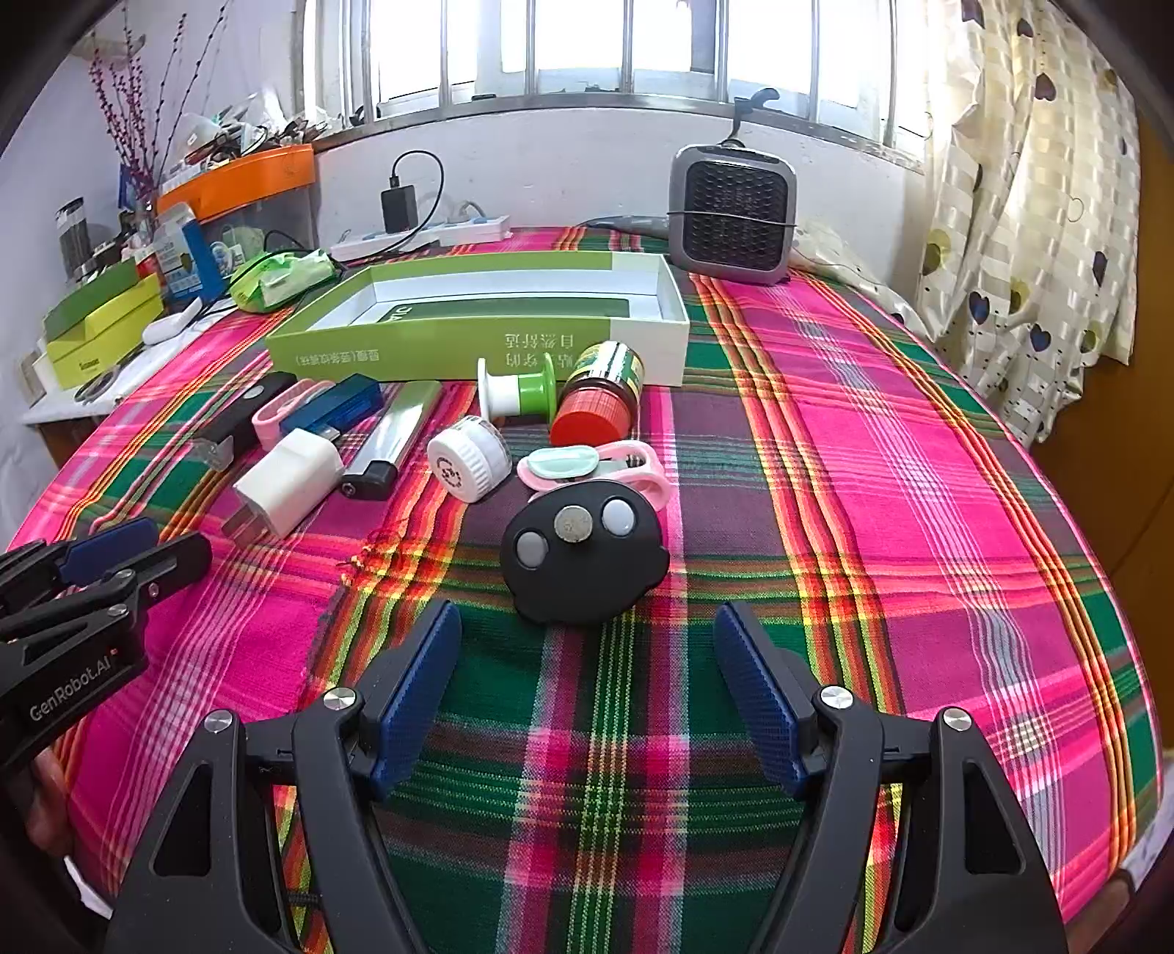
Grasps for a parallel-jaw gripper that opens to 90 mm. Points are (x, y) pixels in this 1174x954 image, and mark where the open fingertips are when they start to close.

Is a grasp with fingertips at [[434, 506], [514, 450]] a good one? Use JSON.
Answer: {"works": true}

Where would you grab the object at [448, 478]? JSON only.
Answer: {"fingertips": [[405, 522], [533, 434]]}

